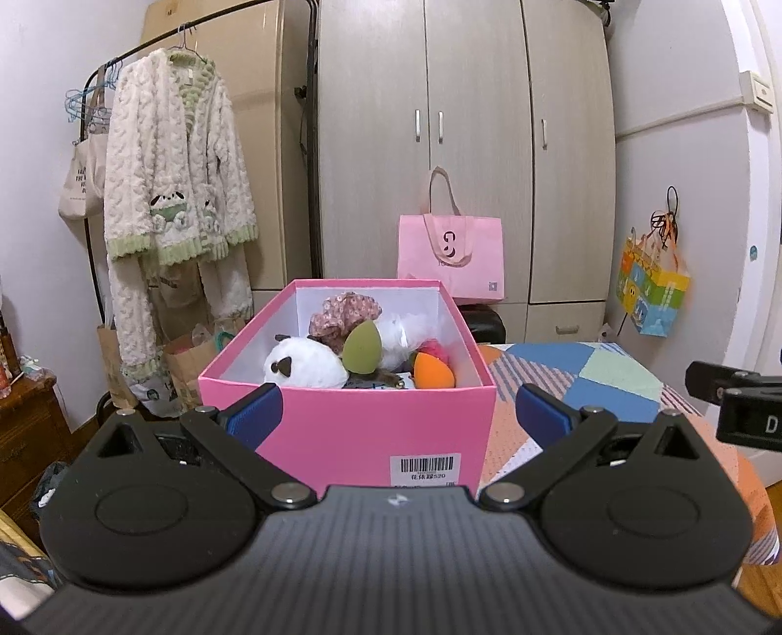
If you're looking at the orange sponge seen at (430, 373) in the image and want to look at the white panda plush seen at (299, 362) next, which way do you shift your gaze, right or left?
=> left
If the picture were rotated 90 degrees to the right, would the orange sponge seen at (430, 373) sit above or below the white panda plush?
=> below
